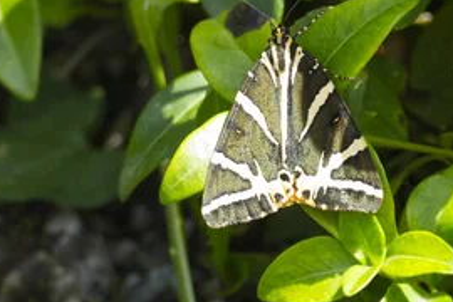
Along the camera's viewing axis, point 296,156 is 266 millimetres out.
Taking depth into account, point 281,133 and the moth seen at 287,143 are 2 millimetres apart.
Judging by eye, the moth is 268 millimetres from the camera.
